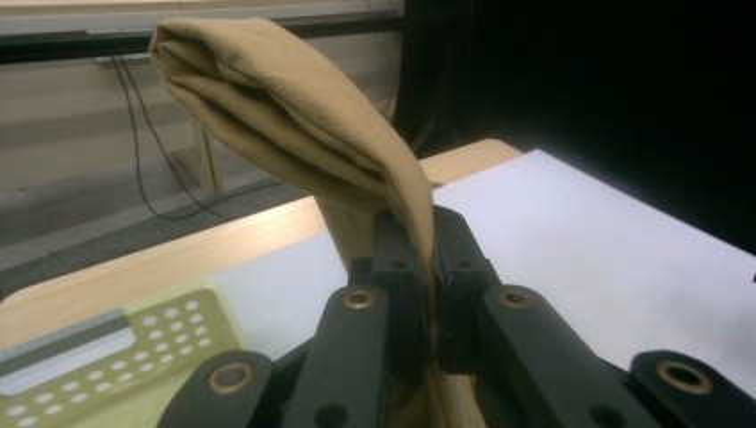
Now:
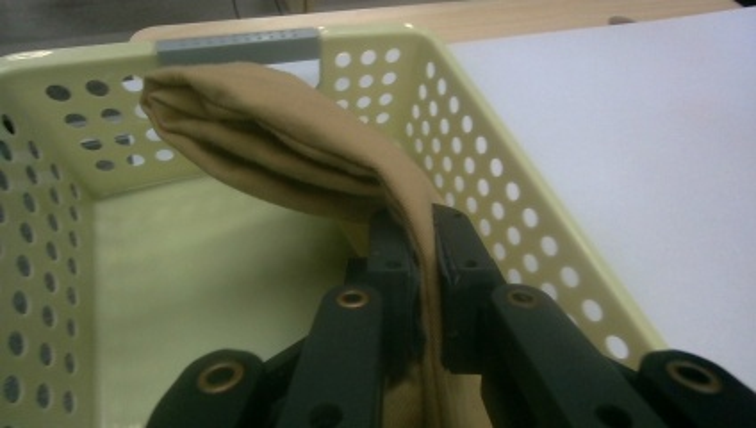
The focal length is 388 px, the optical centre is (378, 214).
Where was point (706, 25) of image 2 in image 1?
[486, 178]
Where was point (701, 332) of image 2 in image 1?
out of view
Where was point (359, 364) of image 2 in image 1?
on the gripper
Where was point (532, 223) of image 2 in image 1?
out of view
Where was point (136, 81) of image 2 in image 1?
out of view
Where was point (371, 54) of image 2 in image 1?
[173, 310]
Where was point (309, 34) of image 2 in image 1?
[115, 315]
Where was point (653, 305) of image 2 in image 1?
out of view
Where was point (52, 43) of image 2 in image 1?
out of view
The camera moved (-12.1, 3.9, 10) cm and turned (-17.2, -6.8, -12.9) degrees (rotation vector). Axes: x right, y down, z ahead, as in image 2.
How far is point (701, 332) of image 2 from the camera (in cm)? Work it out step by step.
Match in image 1: out of view, so can't triangulate
Depth: about 23.6 cm
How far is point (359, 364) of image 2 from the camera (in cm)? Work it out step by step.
Match in image 1: it moves with the camera, so can't triangulate
Depth: about 5.5 cm
